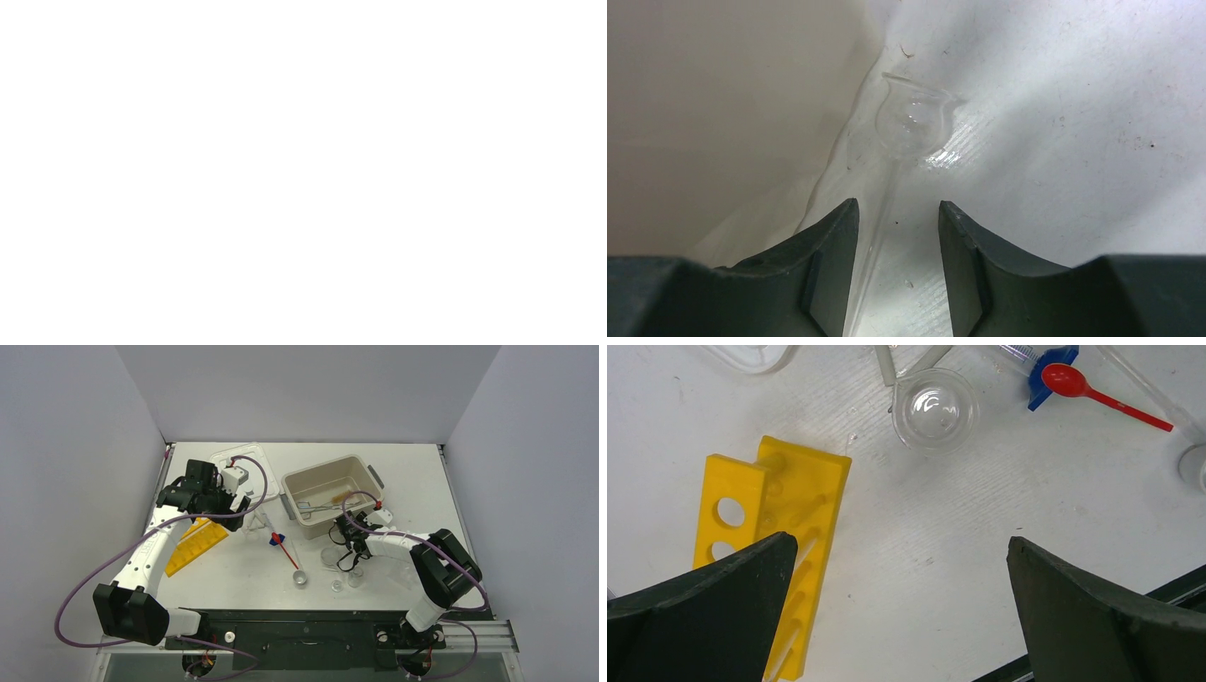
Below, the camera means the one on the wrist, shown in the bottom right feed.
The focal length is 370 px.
- The blue cap at (x=1054, y=357): how far in front of the fingers, along the direction the hand points, in m? Return JSON.
- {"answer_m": 0.159}
- Q: how far are the fingertips from the yellow holed tube rack at (x=778, y=522), in m? Return JSON.
- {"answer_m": 0.208}
- How far is the red spatula at (x=1104, y=395) from my fingertips, in m? Return JSON.
- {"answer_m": 0.209}
- What left-right shift would put the TCP in line with the blue cap at (x=1054, y=357), in m? Return JSON. Count right as positive.
- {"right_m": 0.103}
